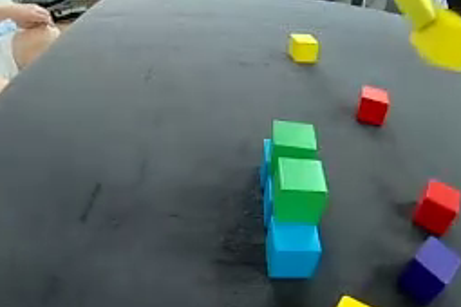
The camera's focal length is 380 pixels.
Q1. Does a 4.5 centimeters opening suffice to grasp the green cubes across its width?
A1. Yes.

